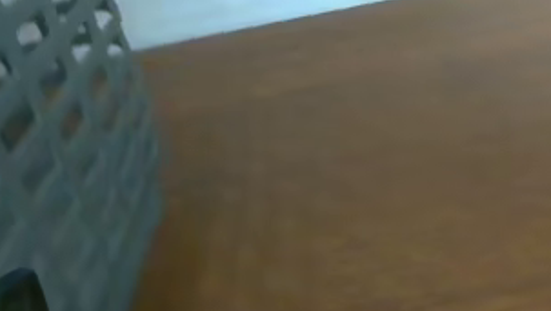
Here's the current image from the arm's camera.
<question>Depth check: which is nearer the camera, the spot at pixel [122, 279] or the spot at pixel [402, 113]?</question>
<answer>The spot at pixel [122, 279]</answer>
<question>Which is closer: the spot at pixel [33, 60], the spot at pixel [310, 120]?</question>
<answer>The spot at pixel [33, 60]</answer>
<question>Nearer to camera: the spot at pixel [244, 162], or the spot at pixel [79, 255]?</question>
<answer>The spot at pixel [79, 255]</answer>
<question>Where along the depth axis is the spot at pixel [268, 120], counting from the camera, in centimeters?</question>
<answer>46.7 centimeters</answer>
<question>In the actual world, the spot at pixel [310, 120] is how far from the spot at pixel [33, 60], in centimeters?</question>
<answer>23.9 centimeters</answer>
